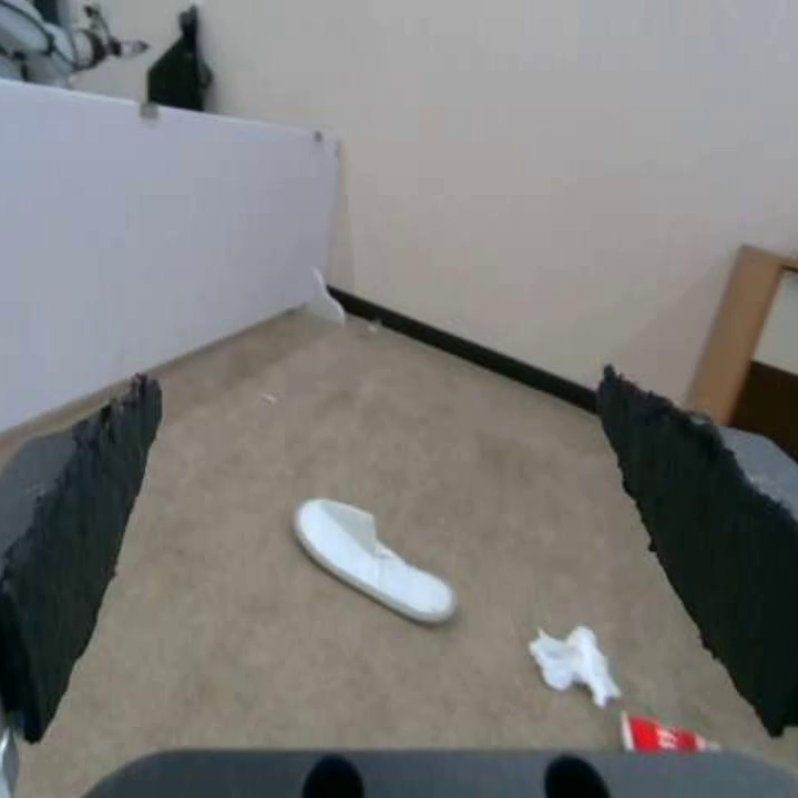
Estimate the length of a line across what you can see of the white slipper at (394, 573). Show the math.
Physical span ≈ 26.1 cm
Opposite edges: (299, 507), (452, 613)
Apparent span = sqrt((452 - 299)^2 + (613 - 507)^2) = 186 px
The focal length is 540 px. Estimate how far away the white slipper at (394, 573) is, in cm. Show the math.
Depth = focal length * physical span / apparent span = 540 * 26.1 / 186 = 75.8 cm
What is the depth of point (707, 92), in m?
1.329
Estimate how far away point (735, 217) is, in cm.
135.3
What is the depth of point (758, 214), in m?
1.334
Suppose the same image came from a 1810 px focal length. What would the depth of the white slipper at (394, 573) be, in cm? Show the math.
Depth = focal length * physical span / apparent span = 1810 * 26.1 / 186 = 254.0 cm
